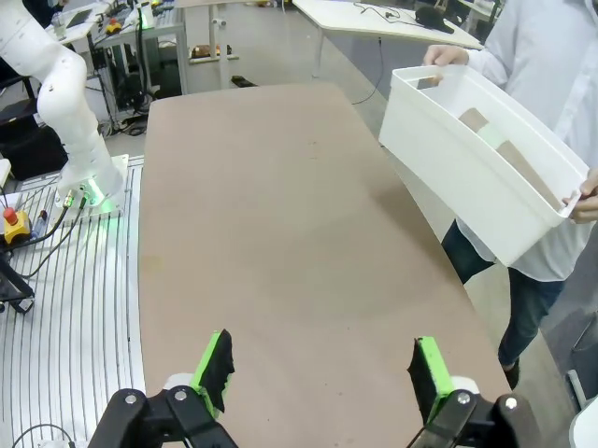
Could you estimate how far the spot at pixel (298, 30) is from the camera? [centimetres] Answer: About 383.0 cm.
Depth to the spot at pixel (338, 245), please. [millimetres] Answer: About 649 mm.
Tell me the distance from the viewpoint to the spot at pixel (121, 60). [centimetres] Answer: About 218.9 cm.
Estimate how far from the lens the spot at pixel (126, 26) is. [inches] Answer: About 67.6 in.
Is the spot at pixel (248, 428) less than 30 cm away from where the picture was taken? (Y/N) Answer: N.
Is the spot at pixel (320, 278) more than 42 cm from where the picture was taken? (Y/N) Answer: Y.
